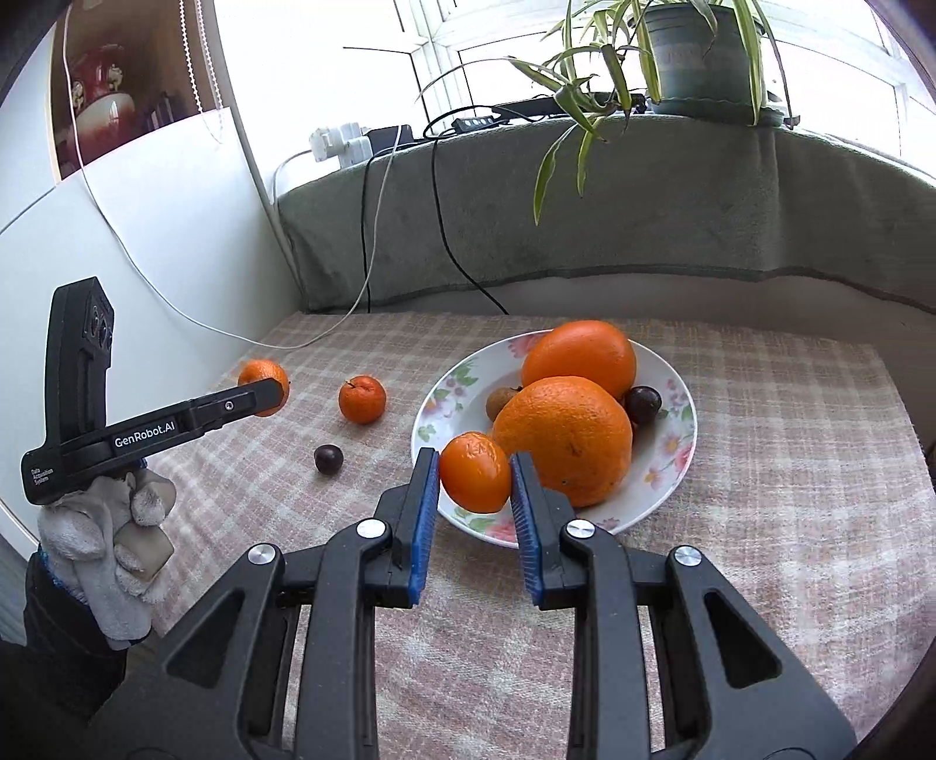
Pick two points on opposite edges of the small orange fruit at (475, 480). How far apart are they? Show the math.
Physical size: about 2.7 cm
Edge pixels: (475, 432), (475, 512)
Size in the image = 512 - 432 = 80 px
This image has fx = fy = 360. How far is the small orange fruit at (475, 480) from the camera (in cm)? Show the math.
Distance = focal length * physical size / size in the image = 360 * 2.7 / 80 = 12.2 cm
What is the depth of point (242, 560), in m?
0.061
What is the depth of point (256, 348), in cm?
48.6
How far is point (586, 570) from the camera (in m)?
0.068
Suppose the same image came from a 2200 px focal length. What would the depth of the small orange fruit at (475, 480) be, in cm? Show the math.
Distance = focal length * physical size / size in the image = 2200 * 2.7 / 80 = 74.2 cm
